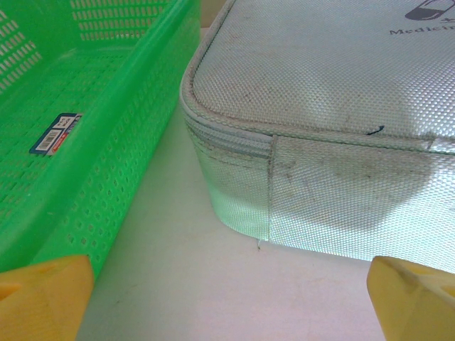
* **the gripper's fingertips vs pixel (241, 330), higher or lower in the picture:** Higher.
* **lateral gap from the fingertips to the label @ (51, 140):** Left: 163mm.
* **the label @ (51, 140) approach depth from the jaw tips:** 169mm.
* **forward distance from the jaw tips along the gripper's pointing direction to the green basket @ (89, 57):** 305mm.
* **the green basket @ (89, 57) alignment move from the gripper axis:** Left: 177mm, up: 43mm.
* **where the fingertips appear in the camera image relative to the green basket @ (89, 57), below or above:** Below.
